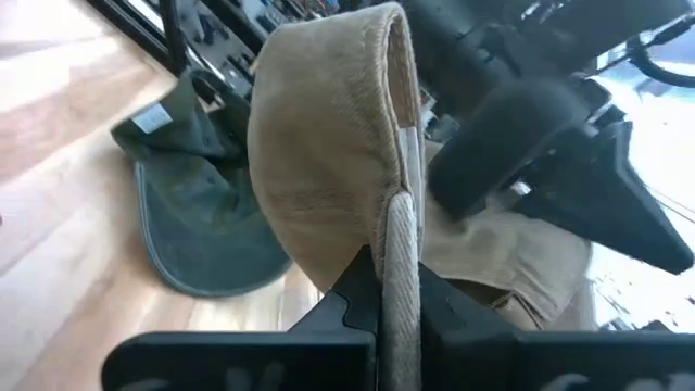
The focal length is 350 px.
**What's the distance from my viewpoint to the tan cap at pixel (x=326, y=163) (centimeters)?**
Its depth is about 10.7 cm.

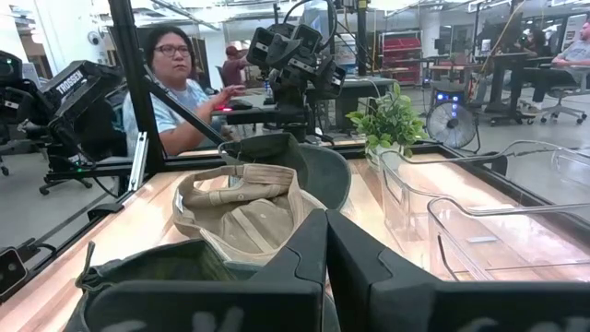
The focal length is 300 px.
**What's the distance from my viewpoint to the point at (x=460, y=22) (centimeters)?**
Its depth is about 405.9 cm.

